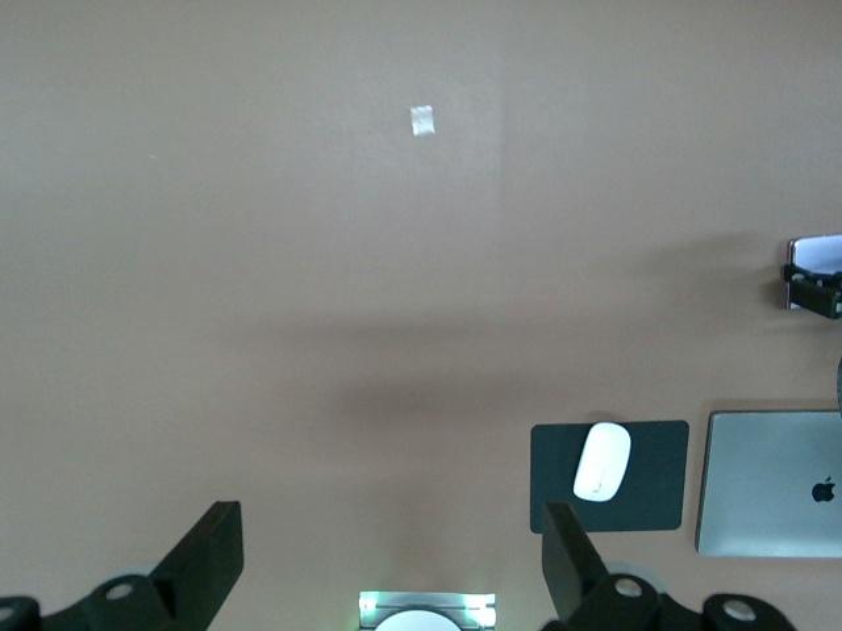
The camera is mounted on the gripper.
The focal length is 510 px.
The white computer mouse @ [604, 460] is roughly 60 mm across.
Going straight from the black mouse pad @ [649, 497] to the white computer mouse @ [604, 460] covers 96 mm.
